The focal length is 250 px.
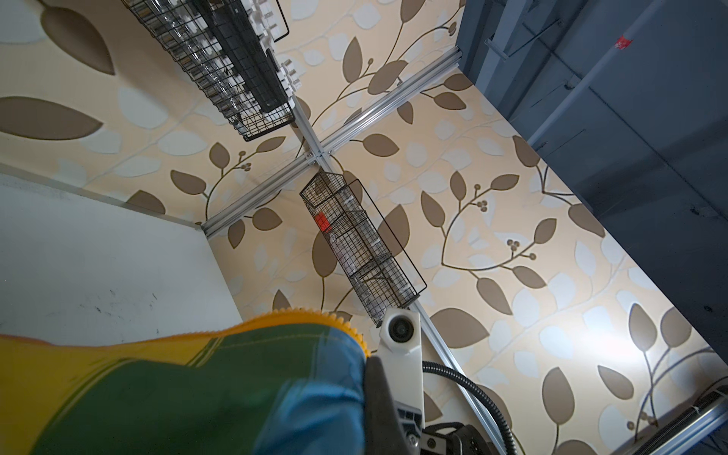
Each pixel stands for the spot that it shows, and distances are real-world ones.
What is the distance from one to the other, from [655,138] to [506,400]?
2.660 metres

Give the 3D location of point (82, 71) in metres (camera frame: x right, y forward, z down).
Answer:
(-0.400, 0.359, -0.207)

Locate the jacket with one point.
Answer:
[177,393]

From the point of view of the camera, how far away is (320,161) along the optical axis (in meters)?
0.781

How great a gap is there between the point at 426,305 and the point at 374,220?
262mm

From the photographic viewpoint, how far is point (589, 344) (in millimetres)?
617

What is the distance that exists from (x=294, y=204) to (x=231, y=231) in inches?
8.57

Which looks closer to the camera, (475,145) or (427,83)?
(475,145)

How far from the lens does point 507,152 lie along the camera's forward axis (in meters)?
0.743

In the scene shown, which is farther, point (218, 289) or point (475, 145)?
point (475, 145)

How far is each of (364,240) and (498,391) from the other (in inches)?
18.85

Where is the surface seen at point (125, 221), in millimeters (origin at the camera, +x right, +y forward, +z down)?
(-483, 511, -13)

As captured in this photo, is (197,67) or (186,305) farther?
(186,305)

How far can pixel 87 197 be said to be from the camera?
1.574ft

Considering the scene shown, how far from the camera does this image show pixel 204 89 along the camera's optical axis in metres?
0.308

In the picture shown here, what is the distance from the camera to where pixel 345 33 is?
1.798ft

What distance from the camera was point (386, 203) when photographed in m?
0.756

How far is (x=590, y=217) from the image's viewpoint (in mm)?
677
